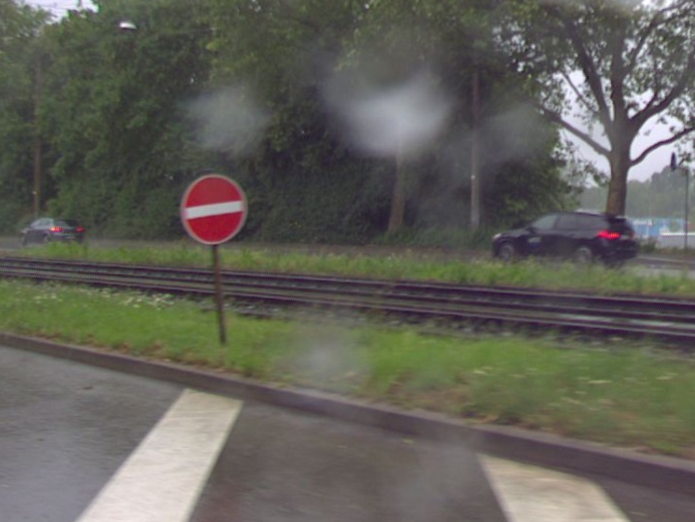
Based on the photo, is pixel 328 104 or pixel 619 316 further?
pixel 328 104

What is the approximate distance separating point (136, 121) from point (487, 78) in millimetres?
20343

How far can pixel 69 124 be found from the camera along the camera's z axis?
65515 mm

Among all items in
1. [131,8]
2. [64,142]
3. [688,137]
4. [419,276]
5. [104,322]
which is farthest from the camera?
[64,142]

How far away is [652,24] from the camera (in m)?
35.3

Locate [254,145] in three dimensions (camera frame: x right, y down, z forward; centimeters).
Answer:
(-409, -529, 4804)

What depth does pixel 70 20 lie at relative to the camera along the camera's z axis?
66.9 meters

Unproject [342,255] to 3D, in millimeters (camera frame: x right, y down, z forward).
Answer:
(-41, -118, 21080)

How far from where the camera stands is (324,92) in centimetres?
4763

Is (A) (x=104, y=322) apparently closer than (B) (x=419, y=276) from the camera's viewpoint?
Yes

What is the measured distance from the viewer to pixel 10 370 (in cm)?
1233

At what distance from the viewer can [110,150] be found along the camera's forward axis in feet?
192

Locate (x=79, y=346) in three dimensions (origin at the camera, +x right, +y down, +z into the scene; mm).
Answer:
(-2507, 781, 10514)

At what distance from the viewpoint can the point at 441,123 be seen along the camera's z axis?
40.4 meters

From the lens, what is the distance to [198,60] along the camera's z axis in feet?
186

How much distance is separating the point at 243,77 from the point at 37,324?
31335 mm

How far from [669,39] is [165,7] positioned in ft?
105

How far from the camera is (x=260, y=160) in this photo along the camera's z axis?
48379mm

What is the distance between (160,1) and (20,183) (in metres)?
20.1

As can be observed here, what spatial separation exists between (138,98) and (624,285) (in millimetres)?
45750

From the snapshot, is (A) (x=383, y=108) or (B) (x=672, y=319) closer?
(B) (x=672, y=319)

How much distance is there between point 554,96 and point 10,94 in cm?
4304

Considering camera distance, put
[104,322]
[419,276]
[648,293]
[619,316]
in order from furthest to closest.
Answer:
[419,276] > [648,293] > [619,316] > [104,322]
